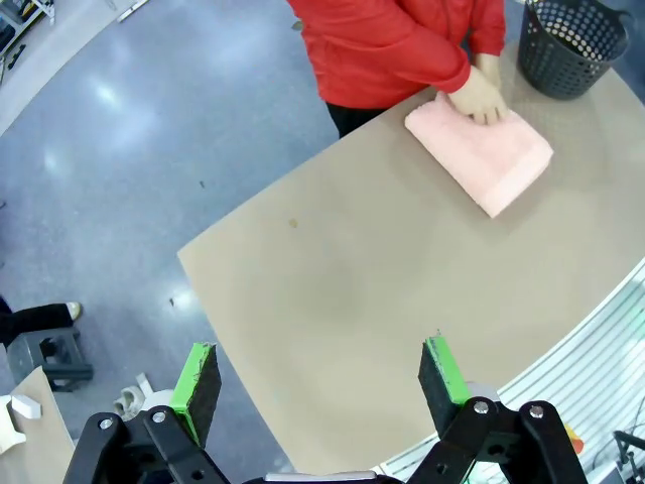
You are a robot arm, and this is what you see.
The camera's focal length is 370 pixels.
<question>Compute the depth of point (340, 226) in camera coordinates. [m]</question>
<answer>0.722 m</answer>
<question>What's the 3D distance point (214, 76) to point (330, 263) in m?</question>
<answer>1.777 m</answer>
<question>I want to know how far point (330, 263) is from the camera. [m]</question>
<answer>0.711 m</answer>
<question>Is point (583, 223) less than 0.5 m out from the lens?</question>
<answer>nope</answer>
<question>Between point (179, 189) and point (273, 45), what's the distance in m?</question>
<answer>1.010 m</answer>
<question>Give the depth of point (273, 45) relative to the camera. [m]</question>
<answer>1.940 m</answer>
<question>Distance of point (46, 468) relative to point (583, 223) in m?</question>
<answer>1.807 m</answer>
<question>Relative to the camera, is point (179, 189) nearer than point (46, 468)?</question>
<answer>nope</answer>
